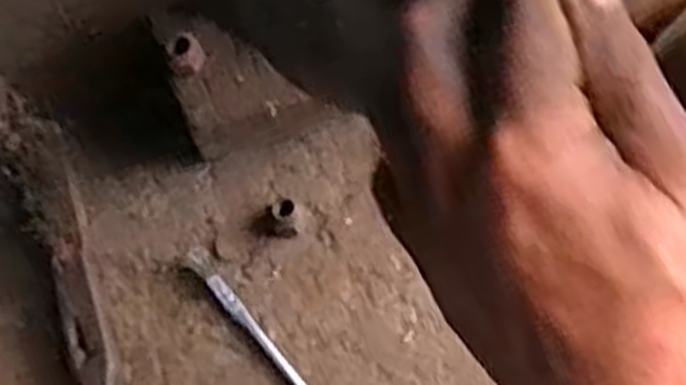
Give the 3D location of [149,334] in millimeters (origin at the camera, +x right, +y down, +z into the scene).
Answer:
(-137, 102, 717)

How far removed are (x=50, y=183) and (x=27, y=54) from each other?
0.433ft

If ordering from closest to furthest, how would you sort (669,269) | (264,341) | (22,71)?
1. (669,269)
2. (264,341)
3. (22,71)

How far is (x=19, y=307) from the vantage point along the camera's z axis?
0.728 m

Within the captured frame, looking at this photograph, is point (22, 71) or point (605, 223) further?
point (22, 71)

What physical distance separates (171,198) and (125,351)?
0.119 meters

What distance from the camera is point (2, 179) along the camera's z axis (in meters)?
0.737

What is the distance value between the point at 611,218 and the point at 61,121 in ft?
2.099

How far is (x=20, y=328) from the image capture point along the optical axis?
724 millimetres

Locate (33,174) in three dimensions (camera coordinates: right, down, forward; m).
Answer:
(-0.219, -0.012, 0.730)

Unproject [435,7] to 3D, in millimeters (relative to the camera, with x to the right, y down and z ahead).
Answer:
(25, -50, 265)

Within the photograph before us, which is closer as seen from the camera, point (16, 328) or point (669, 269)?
point (669, 269)

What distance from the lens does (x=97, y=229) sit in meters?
0.743

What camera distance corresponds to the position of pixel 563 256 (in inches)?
8.97

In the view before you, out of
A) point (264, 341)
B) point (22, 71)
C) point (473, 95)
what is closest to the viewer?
point (473, 95)

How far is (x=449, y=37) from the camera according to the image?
0.262m

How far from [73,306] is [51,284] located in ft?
0.072

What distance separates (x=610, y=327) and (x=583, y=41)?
7.4cm

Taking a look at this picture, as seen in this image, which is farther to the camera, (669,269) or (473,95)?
(473,95)

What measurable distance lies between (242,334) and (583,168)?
0.511m

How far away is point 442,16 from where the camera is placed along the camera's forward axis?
265 mm

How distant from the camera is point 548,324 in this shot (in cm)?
23.6

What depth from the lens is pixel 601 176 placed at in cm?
22.6
